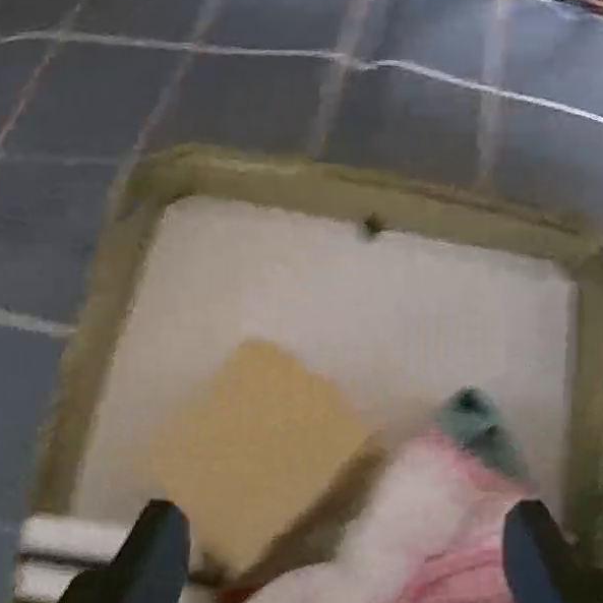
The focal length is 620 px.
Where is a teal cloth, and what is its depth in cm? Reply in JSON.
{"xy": [479, 431], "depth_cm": 21.2}
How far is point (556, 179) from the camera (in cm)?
30.0
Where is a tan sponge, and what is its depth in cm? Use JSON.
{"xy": [250, 442], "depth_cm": 18.9}
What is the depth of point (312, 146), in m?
0.30
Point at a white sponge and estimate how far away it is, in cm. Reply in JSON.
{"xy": [66, 544], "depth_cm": 17.3}
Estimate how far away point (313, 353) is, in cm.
25.3
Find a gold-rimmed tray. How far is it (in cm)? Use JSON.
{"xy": [359, 184], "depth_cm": 24.6}
